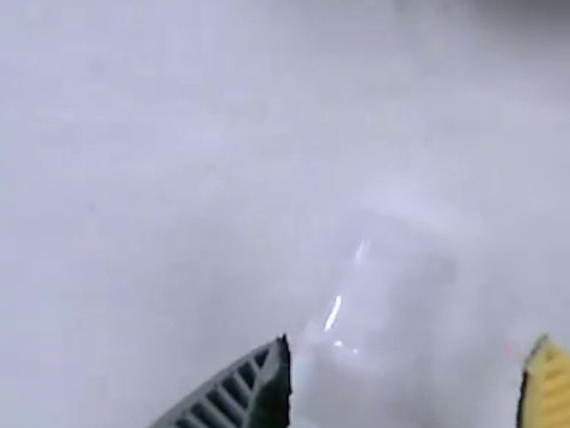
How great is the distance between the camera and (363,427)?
5.73 inches

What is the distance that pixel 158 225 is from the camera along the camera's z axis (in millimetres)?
145

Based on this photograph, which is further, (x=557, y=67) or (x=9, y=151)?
(x=9, y=151)

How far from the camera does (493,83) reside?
0.117m

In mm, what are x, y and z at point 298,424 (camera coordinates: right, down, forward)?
(3, 49, 150)

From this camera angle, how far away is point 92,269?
0.503 feet

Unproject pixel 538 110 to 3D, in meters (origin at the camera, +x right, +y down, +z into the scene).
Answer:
(0.046, -0.019, 0.116)

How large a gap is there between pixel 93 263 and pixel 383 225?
68 mm

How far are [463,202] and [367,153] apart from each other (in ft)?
0.069

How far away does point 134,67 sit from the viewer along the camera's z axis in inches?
5.37

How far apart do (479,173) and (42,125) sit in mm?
92

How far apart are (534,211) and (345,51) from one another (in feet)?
0.153

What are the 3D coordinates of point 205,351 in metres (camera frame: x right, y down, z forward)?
(-0.018, 0.032, 0.152)

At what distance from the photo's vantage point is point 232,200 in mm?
139

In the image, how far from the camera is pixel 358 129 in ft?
0.416

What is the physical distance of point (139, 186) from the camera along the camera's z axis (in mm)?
144

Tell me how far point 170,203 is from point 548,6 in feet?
0.273

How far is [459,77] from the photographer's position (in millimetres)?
119

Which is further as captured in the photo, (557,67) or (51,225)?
(51,225)

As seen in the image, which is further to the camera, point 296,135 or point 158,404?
point 158,404
